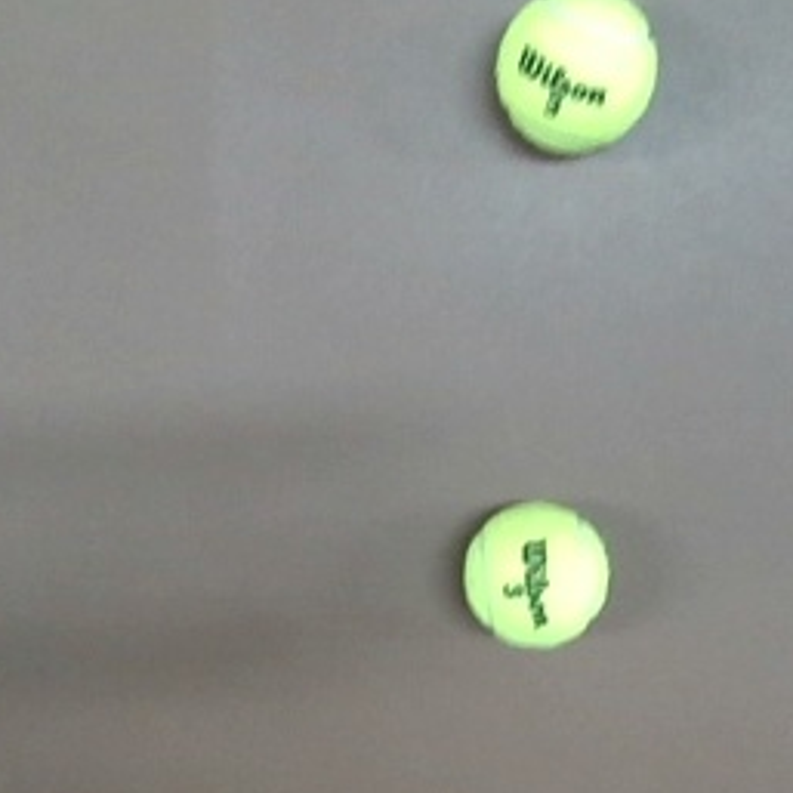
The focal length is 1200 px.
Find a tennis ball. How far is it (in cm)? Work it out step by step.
Pixel: (575, 57)
Edges: (504, 105), (650, 32)
Size in the image = sqrt((650 - 504)^2 + (105 - 32)^2) = 163 px
Actual size: about 6.8 cm
Distance = focal length * actual size / size in the image = 1200 * 6.8 / 163 = 50.1 cm
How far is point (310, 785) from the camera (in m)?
0.641
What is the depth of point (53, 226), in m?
0.575
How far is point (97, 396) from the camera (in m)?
0.594
